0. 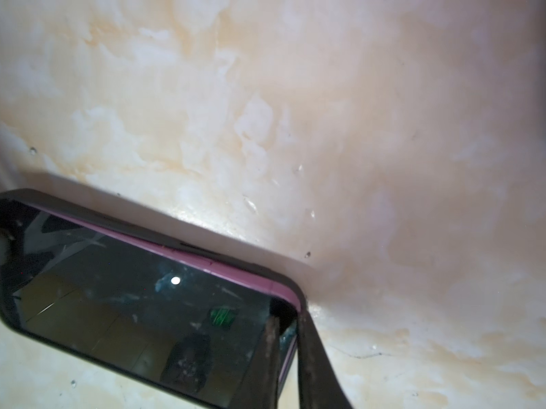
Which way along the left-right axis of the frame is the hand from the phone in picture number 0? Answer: Right.
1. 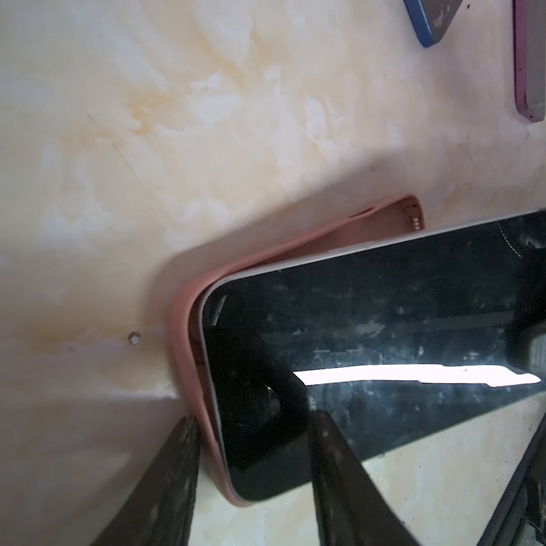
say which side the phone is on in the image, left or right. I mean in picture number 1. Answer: Right.
